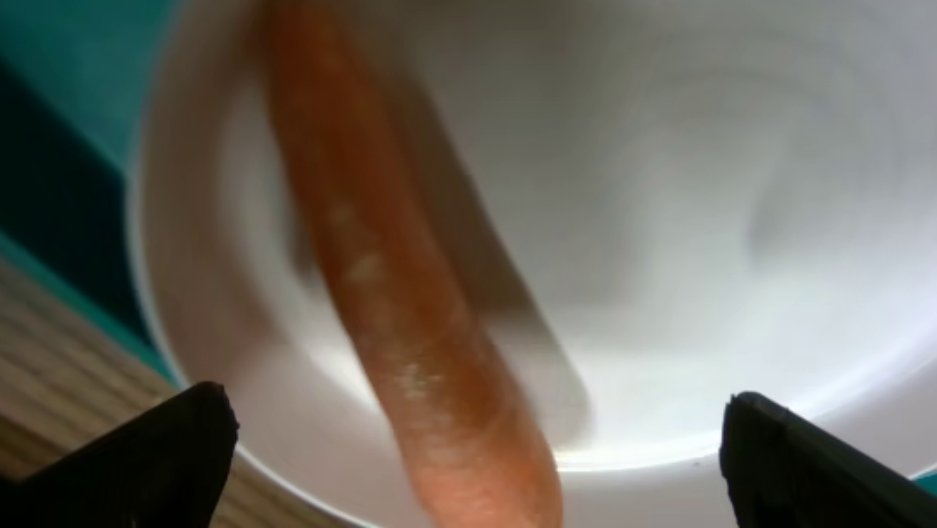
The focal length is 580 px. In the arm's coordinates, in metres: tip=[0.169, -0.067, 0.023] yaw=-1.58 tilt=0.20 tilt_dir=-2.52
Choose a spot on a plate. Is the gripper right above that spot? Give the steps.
Plate: pixel (712, 78)
Where the gripper would land: (467, 361)
Offset right in the image ≈ 0.044 m
Offset up in the image ≈ 0.046 m
Image right, in the arm's axes = (cos(yaw), sin(yaw)) = (cos(-1.58), sin(-1.58)) = (-0.009, -1.000)
Image up, in the arm's axes = (-sin(yaw), cos(yaw)) = (1.000, -0.009)
Move = offset right × image right + offset up × image up = 0.044 × (-0.009, -1.000) + 0.046 × (1.000, -0.009) = (0.046, -0.044) m
Goal = tip + move = (0.169, -0.067) + (0.046, -0.044) = (0.215, -0.111) m
Distance to move = √(0.046² + (-0.044)²) = 0.064 m
Lined up (within 0.02 m)? 0.064 ≥ 0.02, so no
